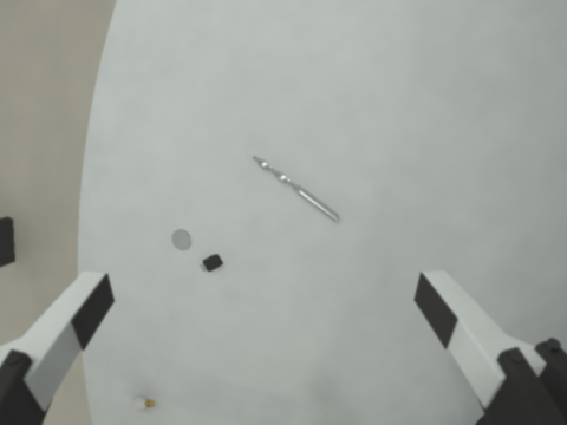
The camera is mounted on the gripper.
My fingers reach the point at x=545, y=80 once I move 279mm to the right, 105mm up and 166mm forward.
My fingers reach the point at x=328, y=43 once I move 61mm to the right, 114mm up and 226mm forward.
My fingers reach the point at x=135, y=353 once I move 183mm to the left, 268mm down and 230mm forward.
